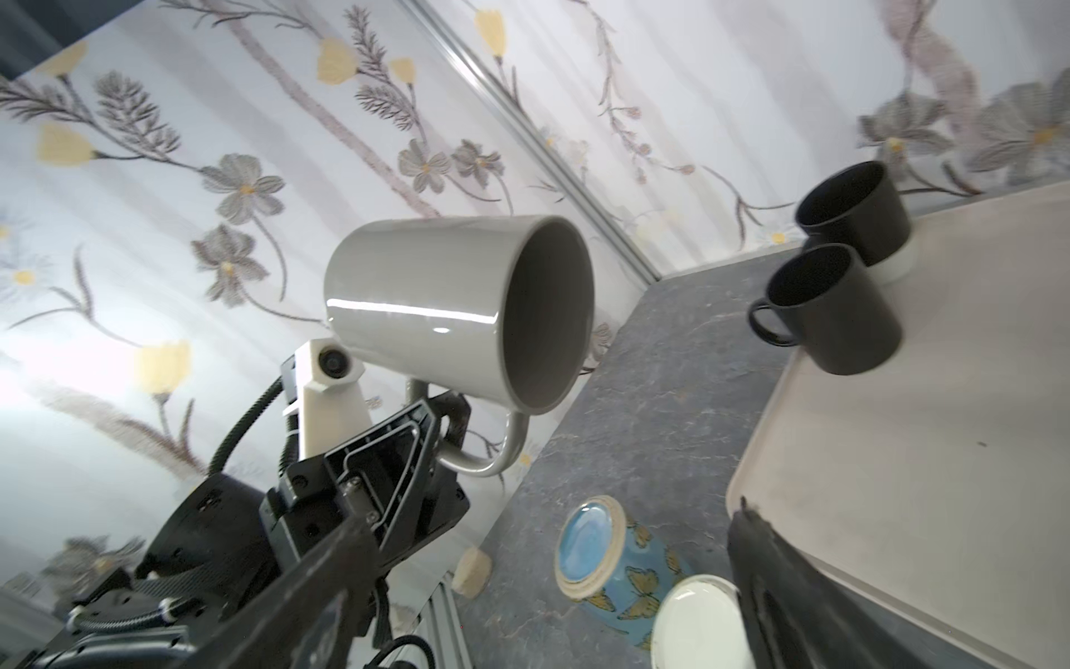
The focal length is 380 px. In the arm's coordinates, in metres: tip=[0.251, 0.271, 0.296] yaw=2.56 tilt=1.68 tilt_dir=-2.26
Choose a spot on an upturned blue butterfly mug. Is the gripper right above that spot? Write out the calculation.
Upturned blue butterfly mug: pixel (603, 550)
Spot straight below the gripper: below the image
Offset right in the image ≈ -0.098 m
Offset up in the image ≈ 0.167 m
Image right, in the arm's axes = (cos(yaw), sin(yaw)) = (cos(2.56), sin(2.56)) = (-0.836, 0.549)
Image up, in the arm's axes = (-sin(yaw), cos(yaw)) = (-0.549, -0.836)
Move = offset right * image right + offset up * image up = -0.098 * (-0.836, 0.549) + 0.167 * (-0.549, -0.836) = (-0.010, -0.193) m
Goal = tip + move = (0.251, 0.271) + (-0.010, -0.193) = (0.241, 0.078) m
Length of the move = sqrt((-0.010)^2 + (-0.193)^2) = 0.193 m
Lined up (within 0.02 m)? 0.193 >= 0.02, so no
